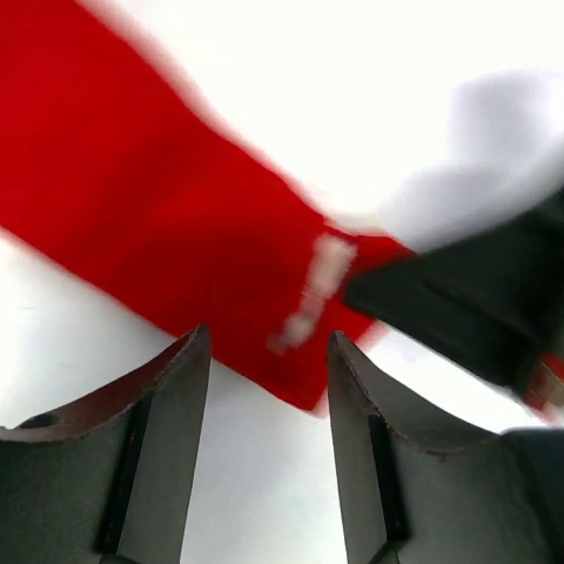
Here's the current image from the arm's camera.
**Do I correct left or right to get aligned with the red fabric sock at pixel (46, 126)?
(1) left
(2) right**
1

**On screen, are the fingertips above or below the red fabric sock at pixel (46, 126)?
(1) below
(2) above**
1

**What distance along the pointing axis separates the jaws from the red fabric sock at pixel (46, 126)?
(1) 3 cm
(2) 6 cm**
2

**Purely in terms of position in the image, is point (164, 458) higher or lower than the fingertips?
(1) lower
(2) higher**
1

